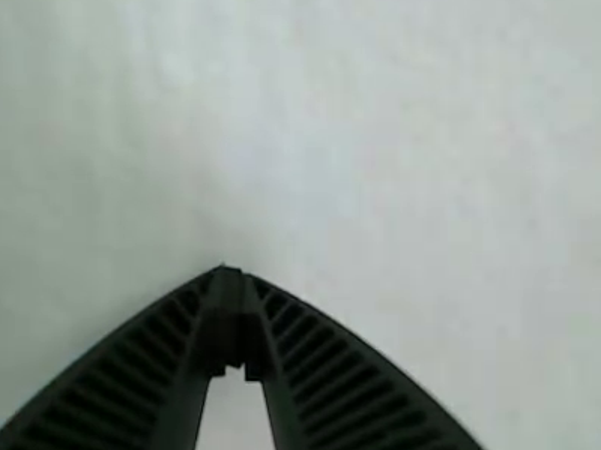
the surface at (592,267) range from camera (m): 0.12
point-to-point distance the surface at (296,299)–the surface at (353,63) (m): 0.04
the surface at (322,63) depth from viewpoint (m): 0.12
